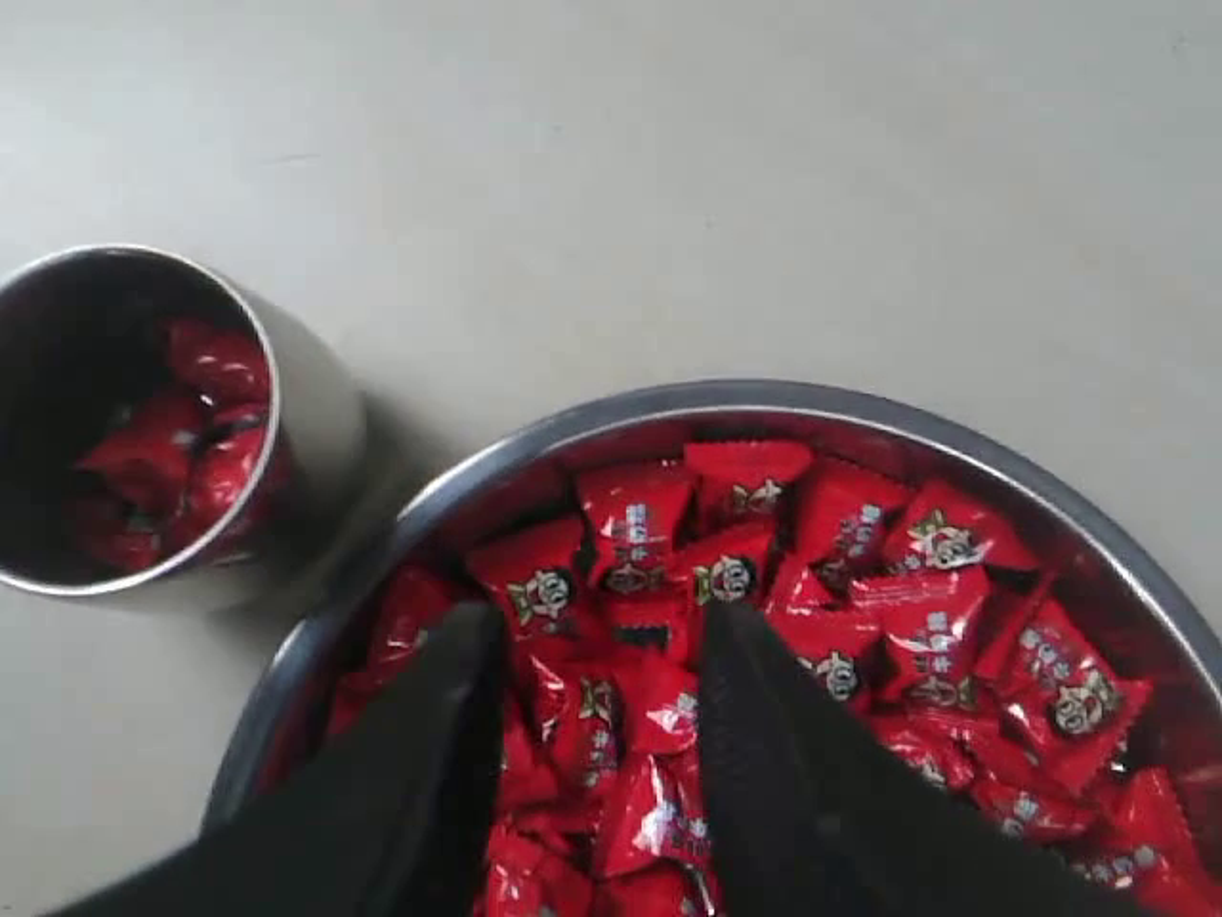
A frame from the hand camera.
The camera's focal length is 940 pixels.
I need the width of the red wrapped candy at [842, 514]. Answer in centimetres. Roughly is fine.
2 cm
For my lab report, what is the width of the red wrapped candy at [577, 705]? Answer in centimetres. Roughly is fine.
2 cm
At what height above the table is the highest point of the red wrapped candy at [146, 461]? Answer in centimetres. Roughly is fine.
5 cm
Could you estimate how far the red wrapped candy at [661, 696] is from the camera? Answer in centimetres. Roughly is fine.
22 cm
